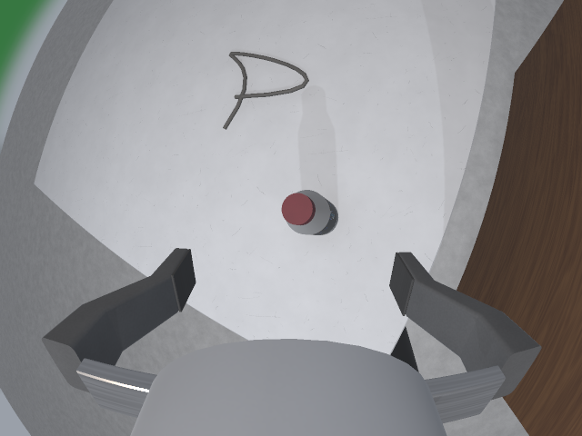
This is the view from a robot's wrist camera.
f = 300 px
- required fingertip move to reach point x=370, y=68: 11.0 cm to the right, 12.9 cm up, 32.5 cm forward
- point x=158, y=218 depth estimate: 46.8 cm
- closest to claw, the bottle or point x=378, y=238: The bottle
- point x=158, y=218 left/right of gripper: Left
